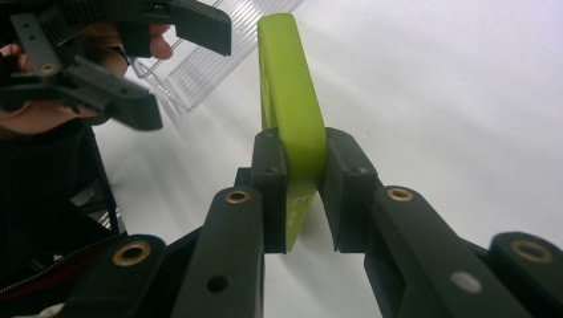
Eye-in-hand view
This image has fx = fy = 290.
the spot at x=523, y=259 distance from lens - 53 mm.
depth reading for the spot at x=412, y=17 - 272 mm.
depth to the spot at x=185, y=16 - 174 mm.
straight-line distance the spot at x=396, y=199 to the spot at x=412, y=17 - 264 mm.
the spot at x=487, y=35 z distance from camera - 232 mm.
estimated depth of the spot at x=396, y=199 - 72 mm.
